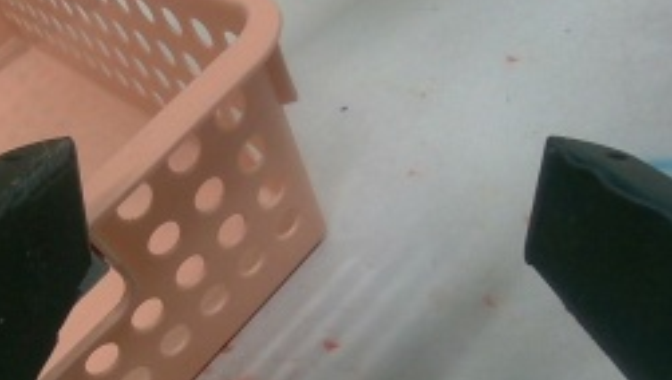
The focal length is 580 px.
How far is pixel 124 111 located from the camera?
25.8cm

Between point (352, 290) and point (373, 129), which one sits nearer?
point (352, 290)

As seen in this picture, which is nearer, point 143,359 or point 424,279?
point 143,359

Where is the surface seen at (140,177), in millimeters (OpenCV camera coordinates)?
(-37, -2, 106)

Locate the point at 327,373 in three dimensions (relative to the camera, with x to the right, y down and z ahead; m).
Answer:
(-0.003, 0.051, 0.160)

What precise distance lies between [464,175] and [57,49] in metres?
0.216

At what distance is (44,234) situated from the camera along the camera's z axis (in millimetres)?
80

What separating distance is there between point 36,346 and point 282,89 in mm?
83

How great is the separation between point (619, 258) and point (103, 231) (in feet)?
0.305

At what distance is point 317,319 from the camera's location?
0.563 feet

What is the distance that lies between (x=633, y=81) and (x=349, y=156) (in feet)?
0.311

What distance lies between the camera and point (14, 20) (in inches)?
12.16

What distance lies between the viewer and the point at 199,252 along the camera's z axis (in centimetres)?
14.4

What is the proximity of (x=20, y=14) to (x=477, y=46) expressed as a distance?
23.0 centimetres

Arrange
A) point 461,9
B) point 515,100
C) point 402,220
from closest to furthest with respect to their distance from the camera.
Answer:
point 402,220 → point 515,100 → point 461,9

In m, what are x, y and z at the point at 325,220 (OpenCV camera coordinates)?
(-0.004, 0.010, 0.194)

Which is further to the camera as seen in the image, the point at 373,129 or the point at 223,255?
the point at 373,129

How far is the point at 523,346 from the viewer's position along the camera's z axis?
0.500 feet

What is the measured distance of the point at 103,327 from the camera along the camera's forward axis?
128 millimetres

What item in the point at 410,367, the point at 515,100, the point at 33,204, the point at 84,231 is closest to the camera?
the point at 33,204

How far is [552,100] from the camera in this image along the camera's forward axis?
0.202 metres

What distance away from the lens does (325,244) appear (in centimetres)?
18.7

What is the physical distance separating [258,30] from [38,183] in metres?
0.061
